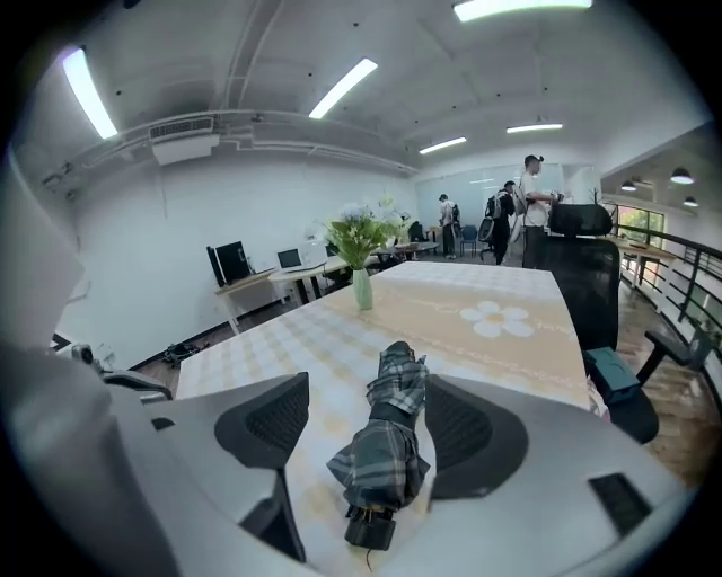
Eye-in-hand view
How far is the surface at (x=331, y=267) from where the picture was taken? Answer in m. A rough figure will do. ~1.42m.
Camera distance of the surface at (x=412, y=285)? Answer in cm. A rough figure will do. ~66cm.
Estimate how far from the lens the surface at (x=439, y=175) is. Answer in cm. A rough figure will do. ~384cm.
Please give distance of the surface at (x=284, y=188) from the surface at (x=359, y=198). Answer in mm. ~1641mm.
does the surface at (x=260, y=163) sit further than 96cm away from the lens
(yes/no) Yes.
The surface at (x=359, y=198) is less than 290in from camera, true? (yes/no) Yes.
